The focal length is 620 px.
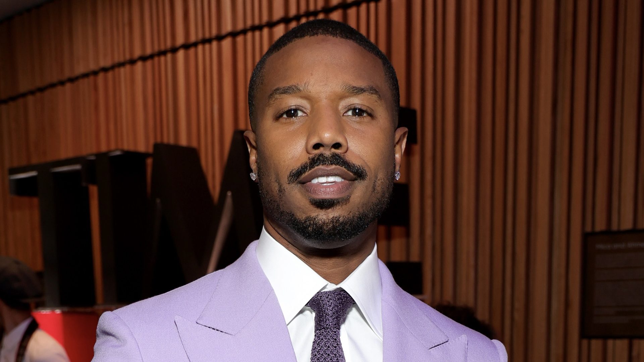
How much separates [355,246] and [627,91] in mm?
1732

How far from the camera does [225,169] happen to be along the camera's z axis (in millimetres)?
3104

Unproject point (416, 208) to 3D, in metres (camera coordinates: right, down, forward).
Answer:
(0.47, 0.14, 3.06)

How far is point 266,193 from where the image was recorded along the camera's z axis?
4.22 feet

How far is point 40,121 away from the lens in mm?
5211

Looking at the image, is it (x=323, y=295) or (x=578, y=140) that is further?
(x=578, y=140)

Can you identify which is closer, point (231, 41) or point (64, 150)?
point (231, 41)

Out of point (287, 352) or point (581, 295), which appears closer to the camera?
point (287, 352)

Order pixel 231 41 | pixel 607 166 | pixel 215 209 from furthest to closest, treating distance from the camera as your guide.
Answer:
1. pixel 231 41
2. pixel 215 209
3. pixel 607 166

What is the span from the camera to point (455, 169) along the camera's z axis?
2.95 m

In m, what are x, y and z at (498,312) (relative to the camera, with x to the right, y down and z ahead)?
(0.80, 0.60, 2.80)

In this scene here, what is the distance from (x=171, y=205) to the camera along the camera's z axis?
130 inches

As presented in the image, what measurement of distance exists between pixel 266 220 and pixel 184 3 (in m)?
3.12

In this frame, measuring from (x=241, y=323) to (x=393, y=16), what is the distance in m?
2.33

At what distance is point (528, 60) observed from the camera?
2.74m

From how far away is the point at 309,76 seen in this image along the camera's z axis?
1267 millimetres

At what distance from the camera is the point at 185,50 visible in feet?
13.6

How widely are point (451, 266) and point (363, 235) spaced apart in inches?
67.7

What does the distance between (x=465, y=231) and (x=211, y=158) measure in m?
1.78

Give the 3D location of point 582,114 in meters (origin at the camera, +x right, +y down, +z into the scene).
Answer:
(1.10, -0.28, 2.60)

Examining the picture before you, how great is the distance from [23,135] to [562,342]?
15.4ft

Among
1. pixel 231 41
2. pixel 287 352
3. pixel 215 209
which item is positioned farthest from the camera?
pixel 231 41

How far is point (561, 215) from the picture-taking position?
2.64 metres
